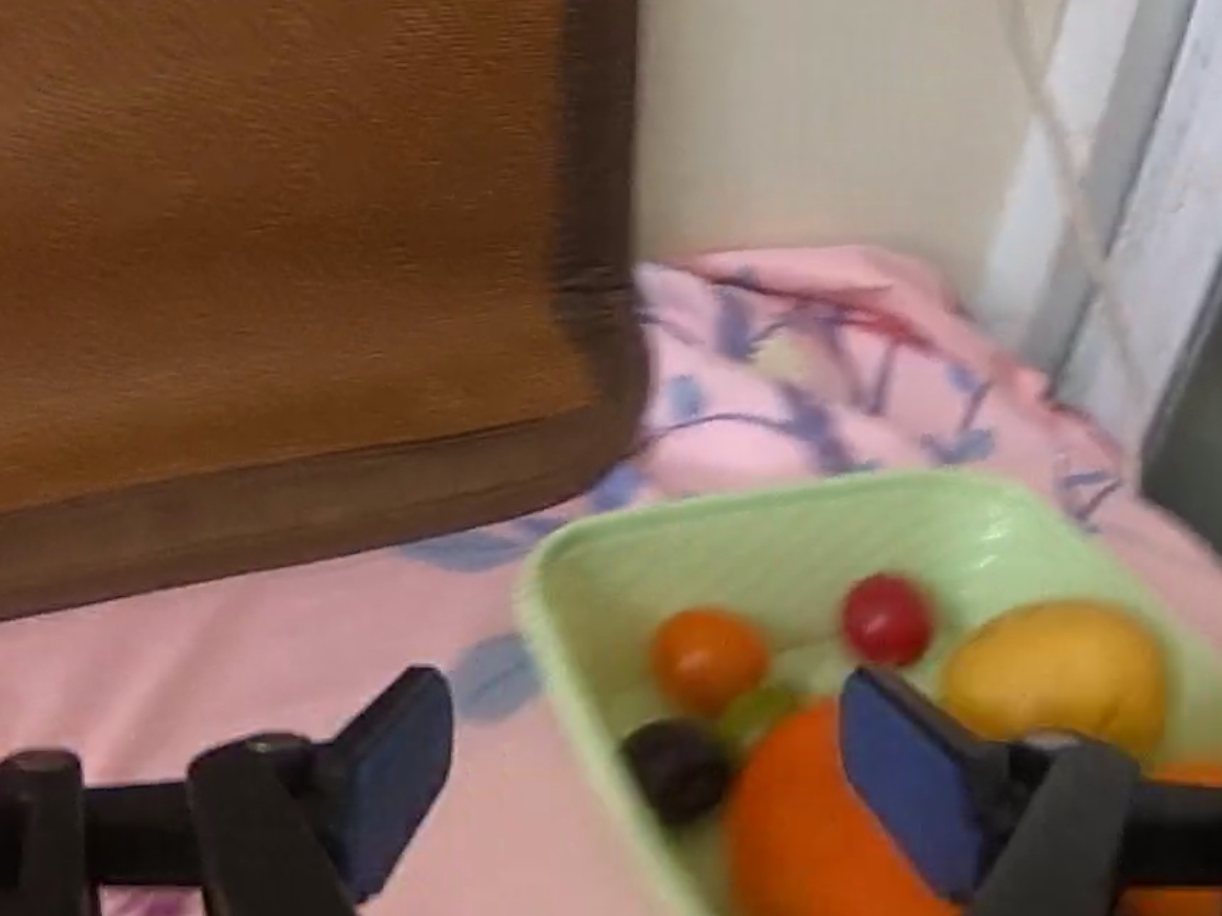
**Question:** To move the yellow fruit at pixel x=1079, y=668 away from the middle of the image, do I slide it left or right?
(A) right (B) left
**Answer:** (A)

**Question:** Which direction should the red tomato at pixel x=888, y=616 be nudged, right or left, to bring it sideways toward the yellow fruit at pixel x=1079, y=668 in the picture?
(A) left (B) right
**Answer:** (B)

